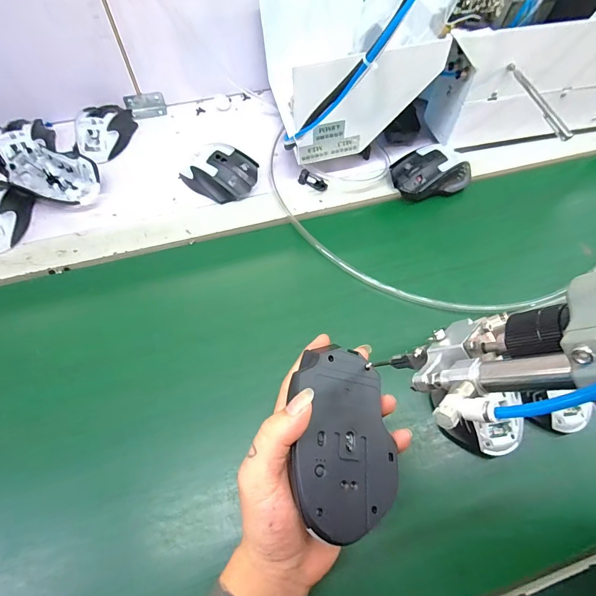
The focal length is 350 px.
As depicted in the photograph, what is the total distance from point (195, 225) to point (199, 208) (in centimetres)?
2.9

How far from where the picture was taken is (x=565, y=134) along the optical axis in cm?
36.4

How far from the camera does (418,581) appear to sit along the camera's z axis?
0.289m

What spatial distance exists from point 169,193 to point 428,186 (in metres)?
0.343

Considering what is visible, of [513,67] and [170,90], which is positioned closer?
[513,67]

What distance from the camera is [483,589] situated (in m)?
0.285

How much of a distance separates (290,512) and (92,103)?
2.073ft

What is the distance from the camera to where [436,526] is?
0.304 metres

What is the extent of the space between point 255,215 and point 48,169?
0.283m

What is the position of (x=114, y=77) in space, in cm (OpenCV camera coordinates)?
(-27.3, -32.9, 52.5)

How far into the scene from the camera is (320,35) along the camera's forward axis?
480 millimetres

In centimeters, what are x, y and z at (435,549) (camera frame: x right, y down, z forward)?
(11.6, 21.3, 29.8)

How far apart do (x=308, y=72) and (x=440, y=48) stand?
5.90 inches

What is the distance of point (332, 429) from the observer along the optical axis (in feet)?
0.732

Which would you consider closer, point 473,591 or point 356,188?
point 473,591

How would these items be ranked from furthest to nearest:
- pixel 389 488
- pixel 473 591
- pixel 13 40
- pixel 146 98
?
pixel 146 98
pixel 13 40
pixel 473 591
pixel 389 488

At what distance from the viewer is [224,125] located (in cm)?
55.4

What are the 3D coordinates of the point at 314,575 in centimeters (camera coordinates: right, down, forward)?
(1.0, 17.2, 21.9)

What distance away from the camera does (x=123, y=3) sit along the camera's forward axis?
45.7 cm

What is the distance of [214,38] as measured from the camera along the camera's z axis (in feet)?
1.699

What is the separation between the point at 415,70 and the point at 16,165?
50.4cm

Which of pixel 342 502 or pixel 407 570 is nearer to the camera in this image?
pixel 342 502

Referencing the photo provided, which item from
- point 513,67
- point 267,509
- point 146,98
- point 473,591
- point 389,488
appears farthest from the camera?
point 146,98
